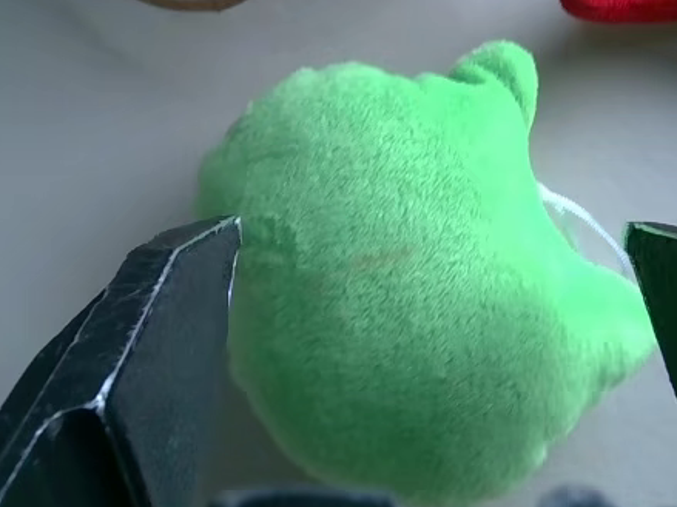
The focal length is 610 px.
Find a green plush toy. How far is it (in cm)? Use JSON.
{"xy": [410, 324], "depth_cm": 10.7}
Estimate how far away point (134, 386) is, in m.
0.063
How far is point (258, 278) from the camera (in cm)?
10.9
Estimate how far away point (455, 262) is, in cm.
11.1
